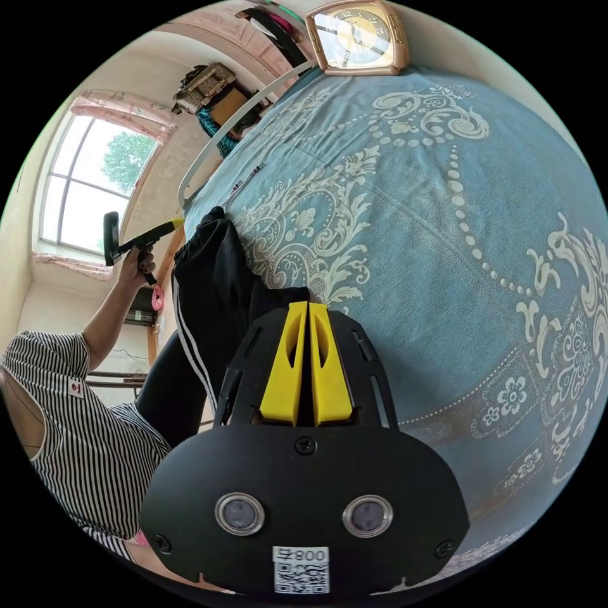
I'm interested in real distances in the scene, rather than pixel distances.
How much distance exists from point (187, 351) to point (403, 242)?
1.570 feet

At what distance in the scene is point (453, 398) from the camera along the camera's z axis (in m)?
0.136

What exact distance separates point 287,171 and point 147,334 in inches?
182.09

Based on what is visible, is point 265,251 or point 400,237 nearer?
point 400,237

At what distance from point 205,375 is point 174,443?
0.322 meters

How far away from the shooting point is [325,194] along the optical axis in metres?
0.265

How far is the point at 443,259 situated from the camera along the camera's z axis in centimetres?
16.1

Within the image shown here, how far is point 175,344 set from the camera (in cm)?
42.0

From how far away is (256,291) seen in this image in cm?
28.1

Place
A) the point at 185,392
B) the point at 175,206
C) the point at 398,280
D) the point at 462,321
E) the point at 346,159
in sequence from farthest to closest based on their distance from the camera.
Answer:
the point at 175,206 > the point at 185,392 > the point at 346,159 > the point at 398,280 > the point at 462,321

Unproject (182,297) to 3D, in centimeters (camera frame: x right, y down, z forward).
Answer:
(-31.0, -2.9, 38.4)

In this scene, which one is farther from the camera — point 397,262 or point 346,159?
point 346,159

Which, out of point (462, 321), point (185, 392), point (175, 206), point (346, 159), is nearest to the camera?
point (462, 321)

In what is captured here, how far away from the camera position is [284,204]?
0.316 metres

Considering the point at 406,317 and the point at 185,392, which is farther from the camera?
the point at 185,392

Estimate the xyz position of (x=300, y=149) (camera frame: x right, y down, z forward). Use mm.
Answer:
(-14, -381, 322)

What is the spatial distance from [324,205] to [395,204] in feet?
0.377

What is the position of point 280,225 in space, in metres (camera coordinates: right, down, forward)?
(-0.049, -0.157, 0.312)

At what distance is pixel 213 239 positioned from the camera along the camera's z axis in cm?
34.4

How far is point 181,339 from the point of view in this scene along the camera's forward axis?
38.2 centimetres

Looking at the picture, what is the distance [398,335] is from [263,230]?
12.28 inches

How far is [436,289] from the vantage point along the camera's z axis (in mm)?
164

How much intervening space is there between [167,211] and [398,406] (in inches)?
149.67
